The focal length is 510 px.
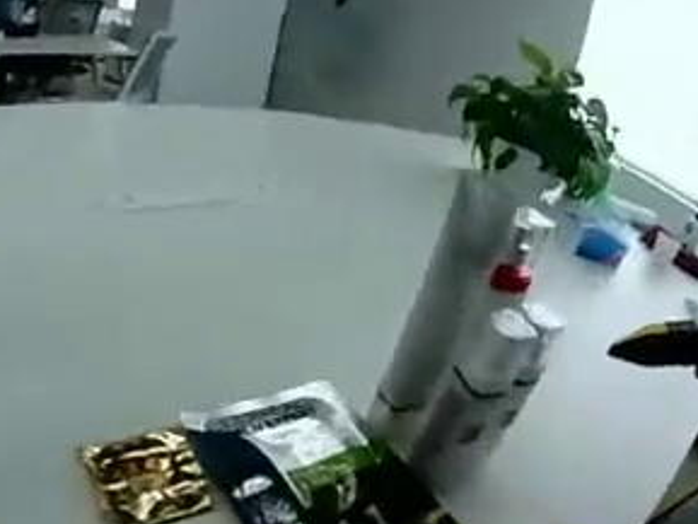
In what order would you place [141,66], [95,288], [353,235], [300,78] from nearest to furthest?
[95,288] → [353,235] → [141,66] → [300,78]

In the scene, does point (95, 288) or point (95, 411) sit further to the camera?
point (95, 288)

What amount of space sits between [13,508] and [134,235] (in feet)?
1.108

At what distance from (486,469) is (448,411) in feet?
0.294

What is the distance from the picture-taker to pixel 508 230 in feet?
0.930

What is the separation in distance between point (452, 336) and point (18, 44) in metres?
2.724

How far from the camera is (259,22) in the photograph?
291.0 centimetres

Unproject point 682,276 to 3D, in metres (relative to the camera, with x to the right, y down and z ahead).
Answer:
(0.912, 0.007, 1.171)

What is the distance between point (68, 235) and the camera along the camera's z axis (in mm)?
457

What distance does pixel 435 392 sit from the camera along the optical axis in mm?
303

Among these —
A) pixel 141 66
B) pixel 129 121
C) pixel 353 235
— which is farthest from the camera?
pixel 141 66

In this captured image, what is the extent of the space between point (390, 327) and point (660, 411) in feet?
1.129

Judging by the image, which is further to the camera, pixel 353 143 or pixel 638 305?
pixel 353 143

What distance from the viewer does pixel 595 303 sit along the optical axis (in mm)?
722

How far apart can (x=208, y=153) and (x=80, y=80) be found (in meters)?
2.521

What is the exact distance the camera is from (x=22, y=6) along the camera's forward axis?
10.354ft

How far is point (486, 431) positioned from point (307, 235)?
0.371m

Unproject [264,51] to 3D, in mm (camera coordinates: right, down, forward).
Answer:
(-483, -1344, 3029)

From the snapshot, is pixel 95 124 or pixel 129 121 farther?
pixel 129 121

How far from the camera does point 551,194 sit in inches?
44.27

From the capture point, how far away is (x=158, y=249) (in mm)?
479

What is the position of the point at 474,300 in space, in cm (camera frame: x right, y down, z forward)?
(7.4, 2.1, 29.2)

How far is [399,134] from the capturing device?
150.9cm
